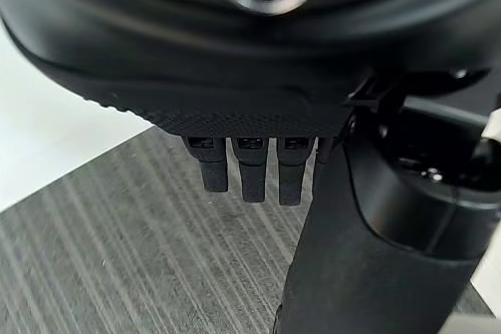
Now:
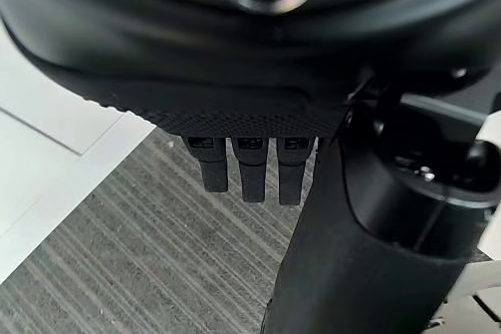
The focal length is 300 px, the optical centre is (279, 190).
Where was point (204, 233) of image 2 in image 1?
[225, 216]
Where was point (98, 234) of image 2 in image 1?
[120, 185]
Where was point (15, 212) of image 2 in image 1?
[48, 140]
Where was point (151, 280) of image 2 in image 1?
[161, 246]
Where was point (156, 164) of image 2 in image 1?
hidden
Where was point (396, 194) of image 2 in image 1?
on the gripper
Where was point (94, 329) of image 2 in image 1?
[91, 277]
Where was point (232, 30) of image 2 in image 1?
on the gripper
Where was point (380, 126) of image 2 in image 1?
on the gripper
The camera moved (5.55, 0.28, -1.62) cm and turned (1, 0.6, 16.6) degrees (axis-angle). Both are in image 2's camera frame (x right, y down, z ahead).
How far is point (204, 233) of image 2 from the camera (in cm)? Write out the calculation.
Match in image 1: (225, 216)
Lens distortion: small
Corrected for the turn = (225, 216) rotated by (-1, -0.6, -16.6) degrees = (232, 236)
Shift in x = 232 − 204 = 28 px
Pixels from centre = 232 − 279 = -47 px
Depth = (focal length × move right − pixels from centre × move ahead) ÷ shift = (300 × 5.55 − (-47) × (-1.62)) ÷ 28 = (1665 − 76.14) ÷ 28 = 1588.86 ÷ 28 = 56.7 cm
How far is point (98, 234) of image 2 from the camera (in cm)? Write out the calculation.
Match in image 1: (120, 185)
Lens distortion: small
Corrected for the turn = (120, 185) rotated by (-1, -0.6, -16.6) degrees = (122, 237)
Shift in x = 122 − 98 = 24 px
Pixels from centre = 122 − 279 = -157 px
Depth = (focal length × move right − pixels from centre × move ahead) ÷ shift = (300 × 5.55 − (-157) × (-1.62)) ÷ 24 = (1665 − 254.34) ÷ 24 = 1410.66 ÷ 24 = 58.8 cm
